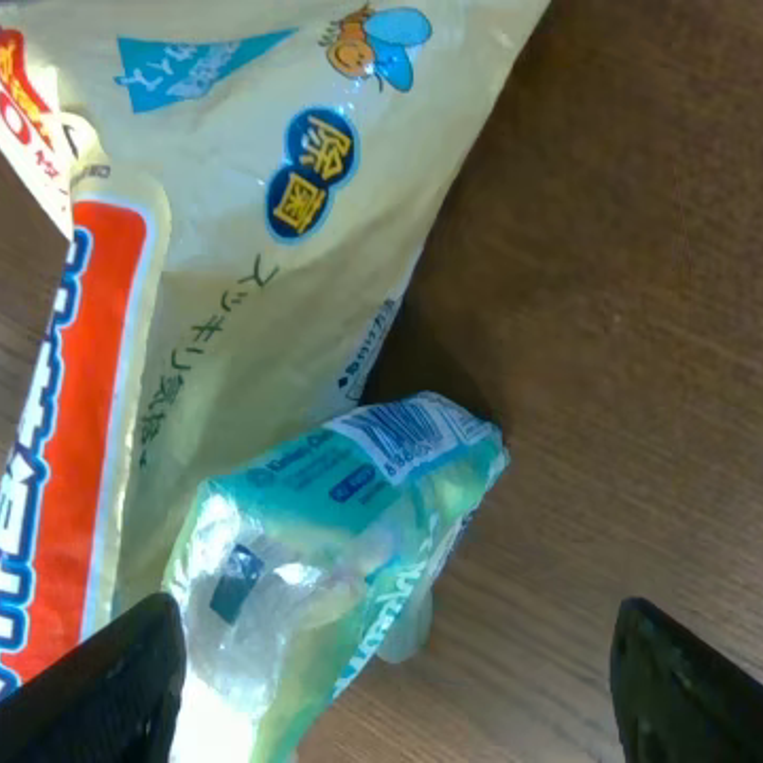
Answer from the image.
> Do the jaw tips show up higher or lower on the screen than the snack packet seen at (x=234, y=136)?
The jaw tips are lower in the image.
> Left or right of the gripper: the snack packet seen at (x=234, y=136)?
My answer: left.
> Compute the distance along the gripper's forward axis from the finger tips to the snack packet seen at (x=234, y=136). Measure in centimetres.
Approximately 3.3 cm.
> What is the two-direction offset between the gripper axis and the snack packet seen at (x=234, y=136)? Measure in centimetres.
It's 2.3 cm to the left and 6.2 cm up in the gripper's frame.
